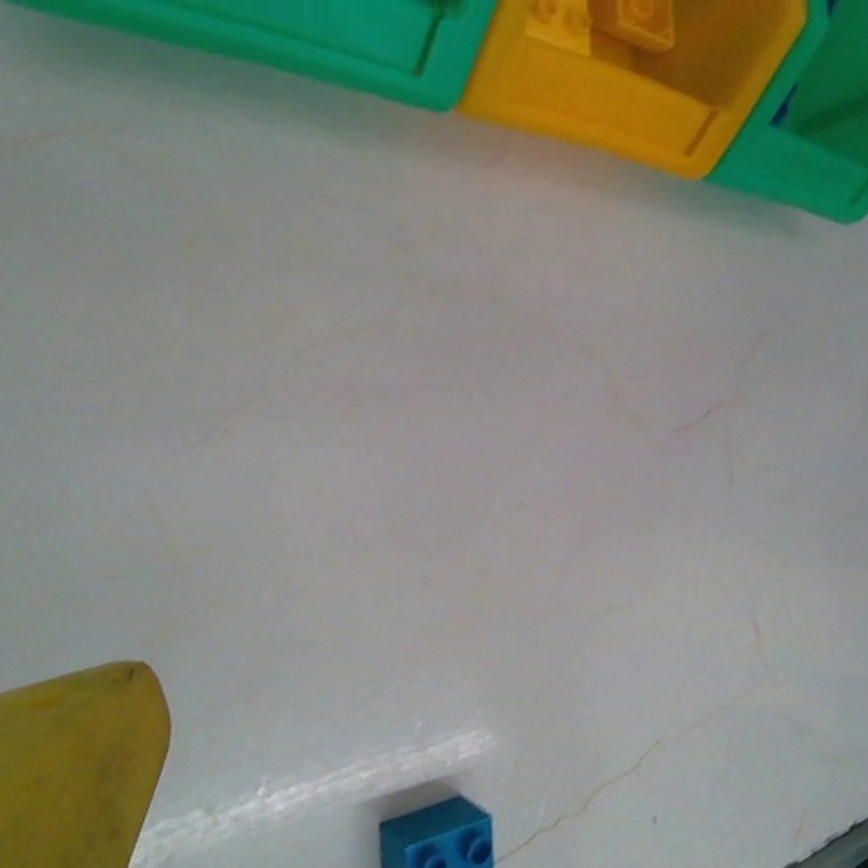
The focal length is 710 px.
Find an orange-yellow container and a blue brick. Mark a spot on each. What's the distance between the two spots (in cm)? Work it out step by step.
Orange-yellow container: at (565, 55), depth ≈ 23.0 cm
Blue brick: at (447, 832), depth ≈ 22.0 cm
Difference across the image ≈ 25.0 cm
Depth difference = 23.0 − 22.0 = 1.0 cm
Straight-line distance = √(difference across the image² + depth difference²) = √(25.0² + 1.0²) = 25.0 cm
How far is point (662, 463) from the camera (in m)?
0.312
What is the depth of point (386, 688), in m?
0.232
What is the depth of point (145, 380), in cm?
19.7
